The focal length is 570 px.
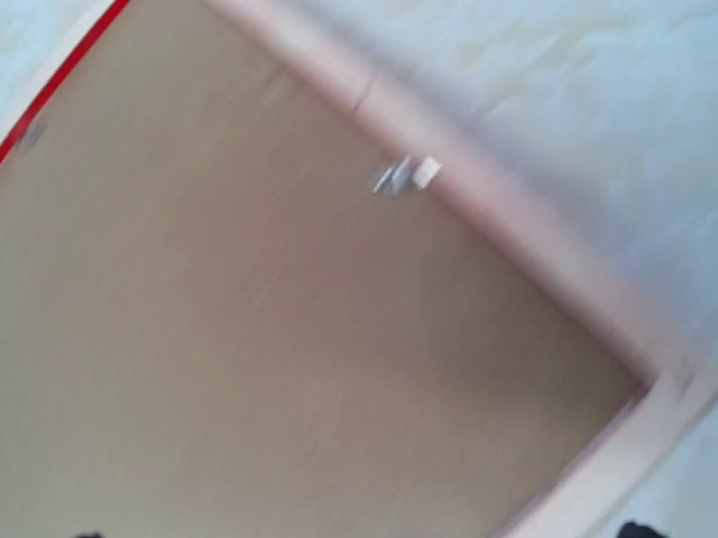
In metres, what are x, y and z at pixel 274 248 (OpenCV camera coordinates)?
(-0.031, -0.008, 0.222)

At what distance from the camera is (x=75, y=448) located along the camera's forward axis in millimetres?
237

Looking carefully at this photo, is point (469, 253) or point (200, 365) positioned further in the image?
point (200, 365)

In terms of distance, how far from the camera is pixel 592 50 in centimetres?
20.4

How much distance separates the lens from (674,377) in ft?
0.555

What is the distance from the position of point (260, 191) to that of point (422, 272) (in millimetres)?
76

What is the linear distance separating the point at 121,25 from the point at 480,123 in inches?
8.16

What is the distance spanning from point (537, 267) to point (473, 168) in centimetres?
4.4

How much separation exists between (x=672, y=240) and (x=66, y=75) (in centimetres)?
31.1

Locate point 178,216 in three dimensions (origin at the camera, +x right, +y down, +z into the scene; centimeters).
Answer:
(-7.6, -2.3, 24.2)

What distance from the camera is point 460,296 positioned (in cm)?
19.4

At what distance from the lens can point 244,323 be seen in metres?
0.220

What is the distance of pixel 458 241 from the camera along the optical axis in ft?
0.648

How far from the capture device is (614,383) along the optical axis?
0.171 meters

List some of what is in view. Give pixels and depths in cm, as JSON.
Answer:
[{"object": "board", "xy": [281, 336], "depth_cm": 21.3}]

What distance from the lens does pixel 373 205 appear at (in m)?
0.211

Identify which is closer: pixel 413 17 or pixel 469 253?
pixel 469 253

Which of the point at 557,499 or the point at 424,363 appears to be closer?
the point at 557,499
